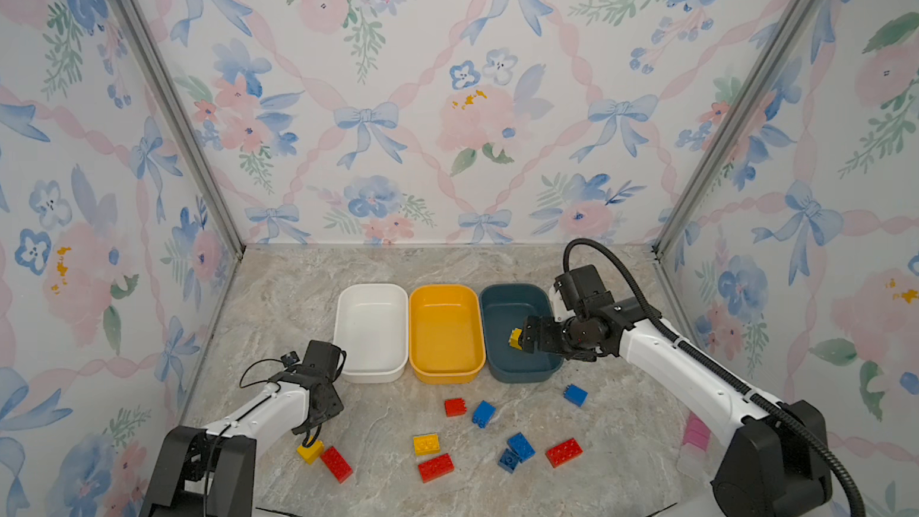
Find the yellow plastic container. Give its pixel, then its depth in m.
(447, 326), 1.064 m
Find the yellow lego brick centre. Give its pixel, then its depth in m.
(426, 444), 0.882 m
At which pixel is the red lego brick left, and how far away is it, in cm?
(335, 462), 84.5 cm
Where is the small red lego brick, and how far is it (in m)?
(454, 408), 0.937 m
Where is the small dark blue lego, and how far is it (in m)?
(509, 460), 0.851 m
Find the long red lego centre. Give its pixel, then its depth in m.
(430, 470), 0.839 m
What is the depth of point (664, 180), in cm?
109.9
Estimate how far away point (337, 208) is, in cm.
116.9
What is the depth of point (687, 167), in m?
1.074
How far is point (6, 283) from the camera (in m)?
0.554
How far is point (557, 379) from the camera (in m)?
0.979
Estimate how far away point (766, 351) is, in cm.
89.6
